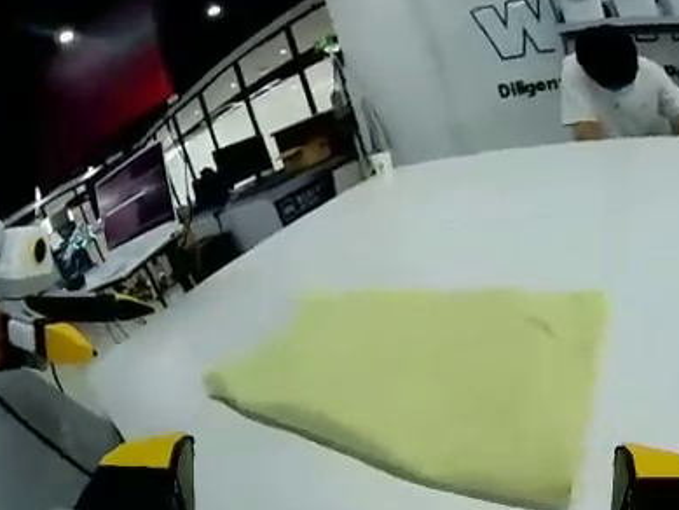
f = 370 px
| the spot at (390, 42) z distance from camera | 2.44 m |
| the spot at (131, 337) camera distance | 0.68 m |
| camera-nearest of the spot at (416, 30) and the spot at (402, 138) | the spot at (416, 30) |
